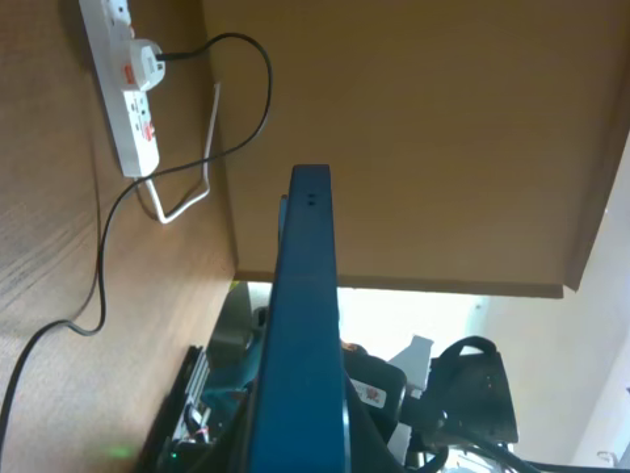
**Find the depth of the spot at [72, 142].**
approx. 41.0 centimeters

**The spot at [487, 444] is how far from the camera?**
approx. 25.9 centimeters

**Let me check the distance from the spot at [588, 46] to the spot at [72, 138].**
approx. 82.4 centimeters

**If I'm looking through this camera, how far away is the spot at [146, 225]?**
approx. 56.3 centimeters

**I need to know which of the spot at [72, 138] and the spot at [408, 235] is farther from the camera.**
the spot at [408, 235]

